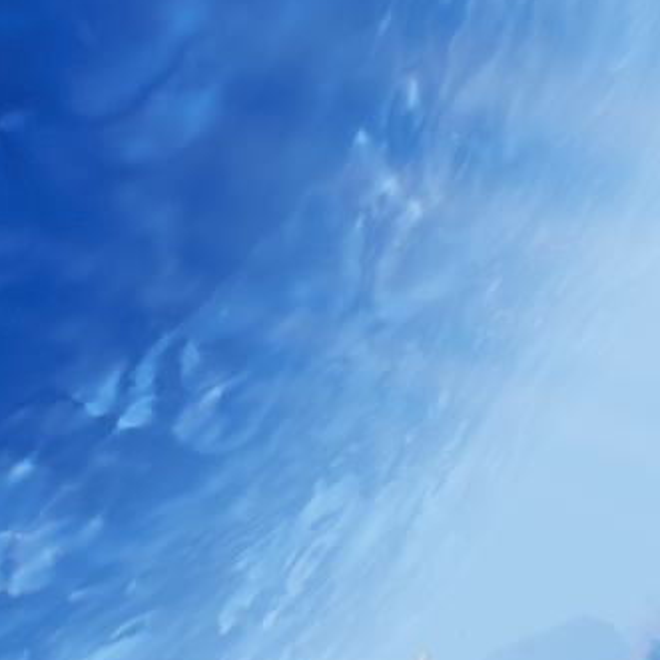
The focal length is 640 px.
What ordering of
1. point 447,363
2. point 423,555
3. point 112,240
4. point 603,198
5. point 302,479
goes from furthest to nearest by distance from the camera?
point 423,555, point 603,198, point 447,363, point 302,479, point 112,240

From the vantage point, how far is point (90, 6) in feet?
24.2

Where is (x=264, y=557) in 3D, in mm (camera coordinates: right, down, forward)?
(-2305, 7747, 21112)

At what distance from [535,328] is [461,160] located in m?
19.0

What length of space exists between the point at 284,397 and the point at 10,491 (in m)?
7.75

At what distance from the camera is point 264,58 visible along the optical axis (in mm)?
10151

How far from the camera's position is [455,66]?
15114 mm

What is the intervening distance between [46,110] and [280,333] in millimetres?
8021

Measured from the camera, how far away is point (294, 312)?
14.7 meters

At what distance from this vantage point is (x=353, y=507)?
26327 millimetres

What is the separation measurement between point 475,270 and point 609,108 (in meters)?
7.99

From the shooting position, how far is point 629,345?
75.0 m

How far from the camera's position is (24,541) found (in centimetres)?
1082

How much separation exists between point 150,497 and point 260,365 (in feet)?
12.7

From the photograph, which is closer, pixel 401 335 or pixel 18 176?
pixel 18 176

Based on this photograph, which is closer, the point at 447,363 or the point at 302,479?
the point at 302,479

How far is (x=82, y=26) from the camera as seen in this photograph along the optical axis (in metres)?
7.41

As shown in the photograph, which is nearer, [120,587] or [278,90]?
[278,90]

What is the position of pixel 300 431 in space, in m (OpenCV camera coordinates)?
(-0.96, 2.96, 18.28)

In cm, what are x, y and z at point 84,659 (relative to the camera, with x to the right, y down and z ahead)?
(-617, 832, 1474)

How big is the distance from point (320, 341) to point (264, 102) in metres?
7.14

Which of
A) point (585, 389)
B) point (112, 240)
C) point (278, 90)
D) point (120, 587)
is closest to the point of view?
point (112, 240)

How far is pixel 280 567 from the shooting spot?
22918 millimetres
